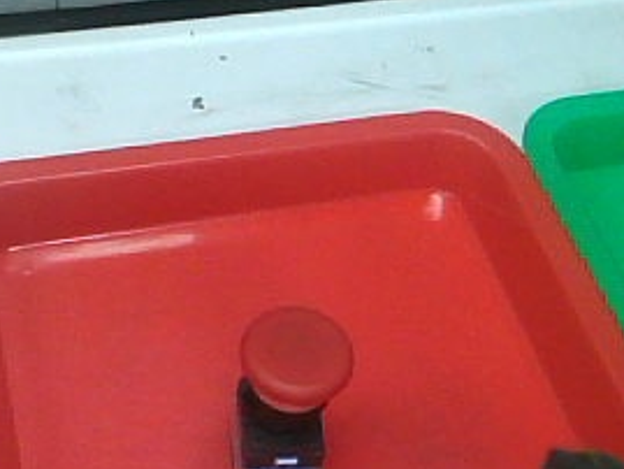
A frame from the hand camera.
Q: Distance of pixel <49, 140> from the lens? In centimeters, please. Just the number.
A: 52.4
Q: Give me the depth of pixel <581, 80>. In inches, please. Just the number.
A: 23.7
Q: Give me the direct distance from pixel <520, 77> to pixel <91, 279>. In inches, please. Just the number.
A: 10.0
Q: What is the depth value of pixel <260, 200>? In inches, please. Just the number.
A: 19.9
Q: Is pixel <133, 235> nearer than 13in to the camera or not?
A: no
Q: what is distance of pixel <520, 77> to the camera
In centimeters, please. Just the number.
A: 59.7
